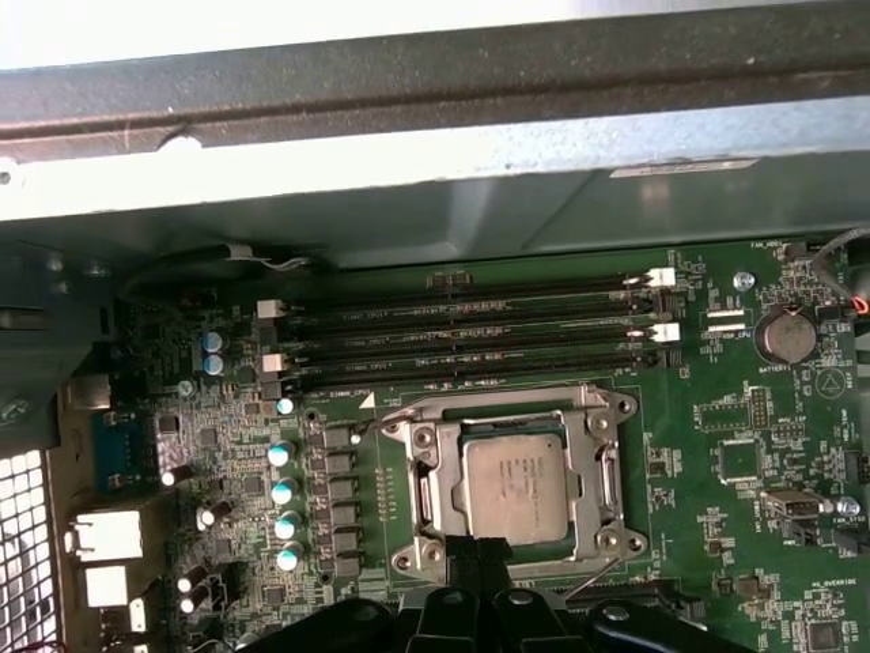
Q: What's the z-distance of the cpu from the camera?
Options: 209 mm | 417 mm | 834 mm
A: 209 mm
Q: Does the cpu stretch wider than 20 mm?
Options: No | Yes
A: Yes
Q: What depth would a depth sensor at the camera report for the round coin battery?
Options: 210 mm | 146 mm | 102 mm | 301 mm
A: 210 mm
